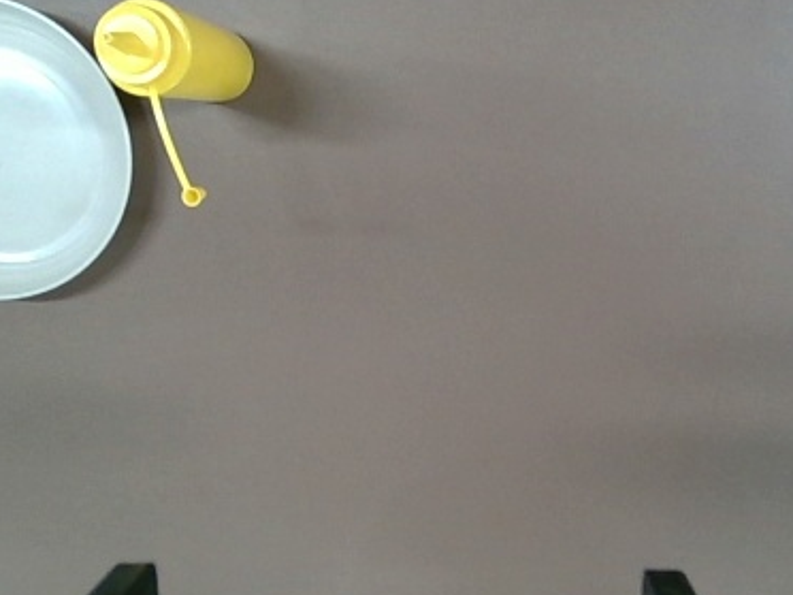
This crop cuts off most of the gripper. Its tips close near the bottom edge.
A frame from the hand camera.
To be in line with the yellow plastic squeeze bottle near <154, 47>, the fingertips should slide 0.137 m left.
Depth-wise, along the approach, the yellow plastic squeeze bottle near <154, 47> lies in front of the fingers by 0.258 m.
The TCP, moving up or down in the tool frame to center on the yellow plastic squeeze bottle near <154, 47>, needs to go 0.148 m up.
